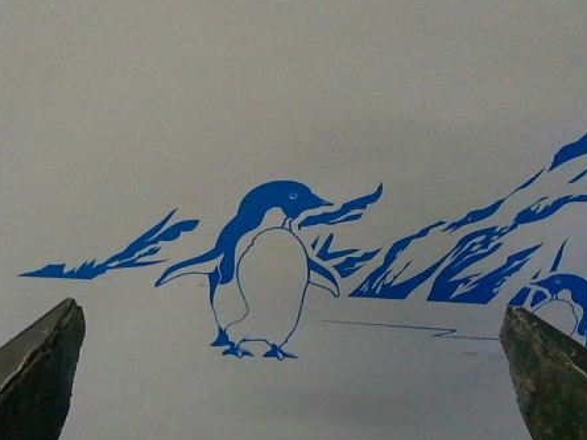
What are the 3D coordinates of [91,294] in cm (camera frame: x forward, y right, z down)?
(29.1, -11.5, 4.2)

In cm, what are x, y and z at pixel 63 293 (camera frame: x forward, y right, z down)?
(29.0, -13.1, 4.2)

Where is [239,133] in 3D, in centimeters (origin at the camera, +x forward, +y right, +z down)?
(24.1, -2.5, -4.0)

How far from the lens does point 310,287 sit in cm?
28.7

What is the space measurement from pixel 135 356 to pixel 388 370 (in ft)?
0.502

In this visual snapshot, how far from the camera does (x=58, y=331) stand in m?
0.085

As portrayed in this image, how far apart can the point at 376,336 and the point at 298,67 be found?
160 millimetres

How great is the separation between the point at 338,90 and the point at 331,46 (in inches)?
0.75

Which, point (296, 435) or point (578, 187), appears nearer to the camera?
point (578, 187)

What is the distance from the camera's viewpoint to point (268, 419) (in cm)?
34.3

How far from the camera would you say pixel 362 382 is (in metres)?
0.325

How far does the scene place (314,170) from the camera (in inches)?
9.88

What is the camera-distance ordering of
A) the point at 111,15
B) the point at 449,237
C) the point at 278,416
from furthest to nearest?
the point at 278,416 → the point at 449,237 → the point at 111,15

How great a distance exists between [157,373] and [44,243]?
0.360 ft

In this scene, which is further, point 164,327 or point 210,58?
point 164,327

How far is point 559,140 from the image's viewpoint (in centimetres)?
24.5

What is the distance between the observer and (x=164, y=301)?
292 mm

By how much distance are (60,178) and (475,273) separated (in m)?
0.217

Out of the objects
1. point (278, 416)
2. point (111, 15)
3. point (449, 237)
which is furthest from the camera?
point (278, 416)

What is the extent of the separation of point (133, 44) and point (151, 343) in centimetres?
17.5

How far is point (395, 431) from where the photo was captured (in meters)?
0.347

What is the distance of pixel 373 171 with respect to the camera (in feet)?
0.824
